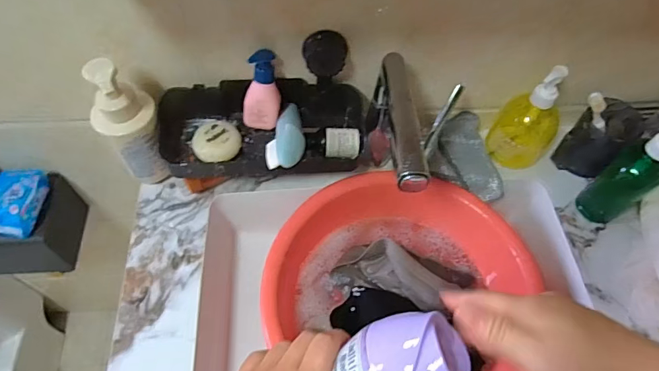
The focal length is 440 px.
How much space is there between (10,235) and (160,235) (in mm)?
253

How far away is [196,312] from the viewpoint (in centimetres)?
56.0

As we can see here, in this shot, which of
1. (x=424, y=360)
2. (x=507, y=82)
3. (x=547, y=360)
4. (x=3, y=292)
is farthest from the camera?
(x=3, y=292)

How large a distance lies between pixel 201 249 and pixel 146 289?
8.5cm

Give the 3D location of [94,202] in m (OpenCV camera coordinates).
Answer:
(-0.685, 0.051, 1.291)

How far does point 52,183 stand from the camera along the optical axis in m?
0.742

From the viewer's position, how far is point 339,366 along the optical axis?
30.8cm

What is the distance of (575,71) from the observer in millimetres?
660

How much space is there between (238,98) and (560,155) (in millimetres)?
491

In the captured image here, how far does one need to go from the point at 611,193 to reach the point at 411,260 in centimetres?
28.8

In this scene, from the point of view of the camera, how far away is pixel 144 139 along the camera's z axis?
0.568 metres

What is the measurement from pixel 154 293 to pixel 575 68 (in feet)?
2.207

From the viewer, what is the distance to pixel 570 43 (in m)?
0.619

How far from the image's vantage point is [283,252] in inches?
23.46

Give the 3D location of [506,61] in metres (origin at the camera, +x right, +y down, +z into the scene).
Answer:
(0.256, -0.180, 0.641)

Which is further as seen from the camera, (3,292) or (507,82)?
(3,292)

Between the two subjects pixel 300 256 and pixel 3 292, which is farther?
pixel 3 292

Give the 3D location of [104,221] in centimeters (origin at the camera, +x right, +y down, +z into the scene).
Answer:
(-65.1, 10.4, 127.7)

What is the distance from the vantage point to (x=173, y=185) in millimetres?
663

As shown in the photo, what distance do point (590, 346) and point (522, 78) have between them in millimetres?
513

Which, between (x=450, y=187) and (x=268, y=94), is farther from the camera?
(x=450, y=187)

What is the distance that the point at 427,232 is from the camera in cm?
71.2

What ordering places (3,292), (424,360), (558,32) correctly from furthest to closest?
(3,292)
(558,32)
(424,360)
